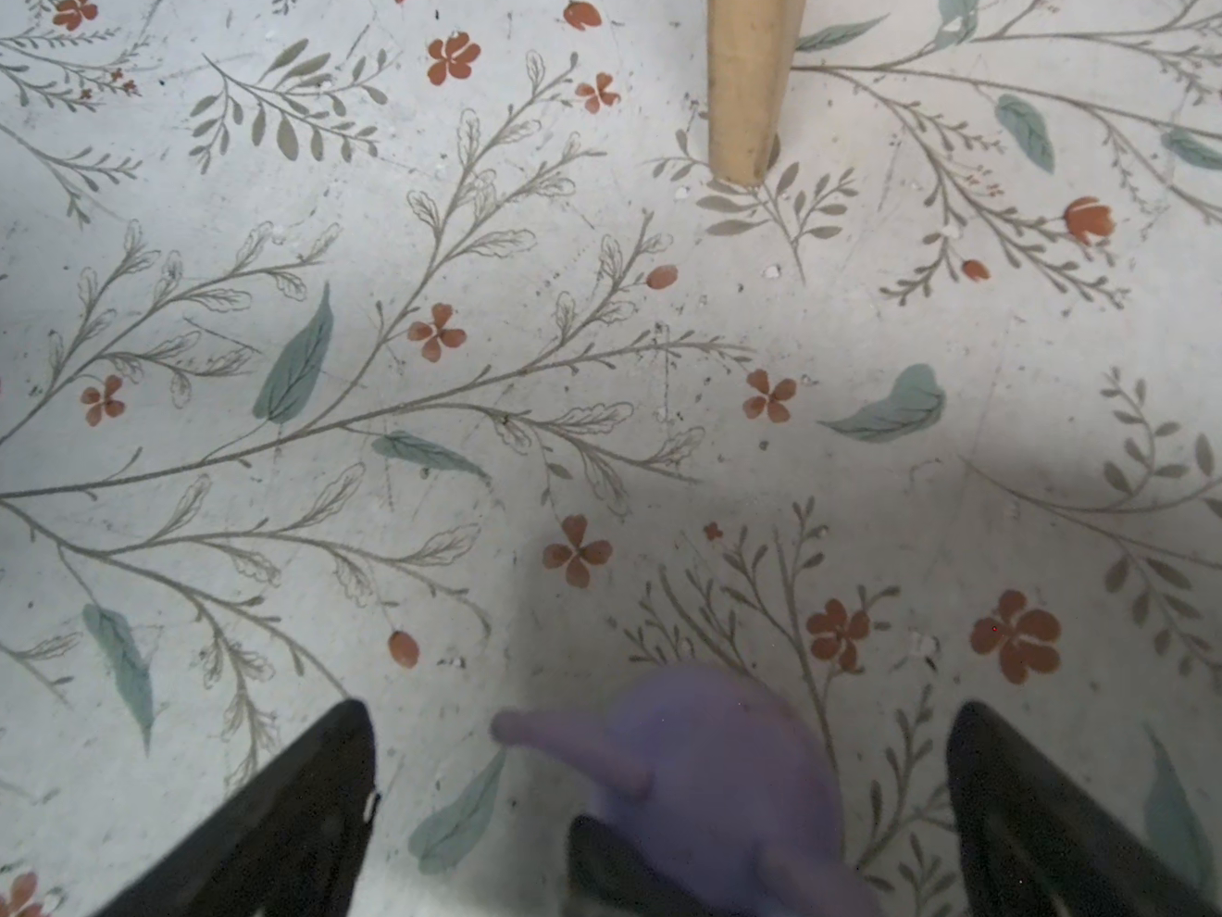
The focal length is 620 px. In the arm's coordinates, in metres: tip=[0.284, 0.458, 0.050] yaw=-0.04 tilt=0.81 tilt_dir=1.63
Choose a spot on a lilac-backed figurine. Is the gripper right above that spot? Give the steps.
Lilac-backed figurine: pixel (700, 783)
Spot straight below the gripper: (655, 734)
Gap right in the picture ≈ 0.007 m
Gap up in the picture ≈ -0.003 m
Picture right, in the arm's axes = (cos(yaw), sin(yaw)) = (cos(-0.04), sin(-0.04)) = (0.999, -0.040)
Picture up, in the arm's axes = (-sin(yaw), cos(yaw)) = (0.040, 0.999)
Move = gap right × picture right + gap up × picture up = 0.007 × (0.999, -0.040) + (-0.003) × (0.040, 0.999) = (0.007, -0.003) m
Goal = tip + move = (0.284, 0.458) + (0.007, -0.003) = (0.291, 0.455) m
Distance to move = √(0.007² + (-0.003)²) = 0.008 m
Lined up (within 0.02 m)? 0.008 < 0.02, so yes
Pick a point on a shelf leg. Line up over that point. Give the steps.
Shelf leg: pixel (758, 12)
Spot straight below the gripper: (655, 734)
Gap right in the picture ≈ 0.022 m
Gap up in the picture ≈ 0.110 m
Picture right, in the arm's axes = (cos(yaw), sin(yaw)) = (cos(-0.04), sin(-0.04)) = (0.999, -0.040)
Picture up, in the arm's axes = (-sin(yaw), cos(yaw)) = (0.040, 0.999)
Move = gap right × picture right + gap up × picture up = 0.022 × (0.999, -0.040) + 0.110 × (0.040, 0.999) = (0.026, 0.109) m
Goal = tip + move = (0.284, 0.458) + (0.026, 0.109) = (0.310, 0.567) m
Distance to move = √(0.026² + 0.109²) = 0.112 m
Lined up before the move (within 0.02 m)? 0.112 ≥ 0.02, so no
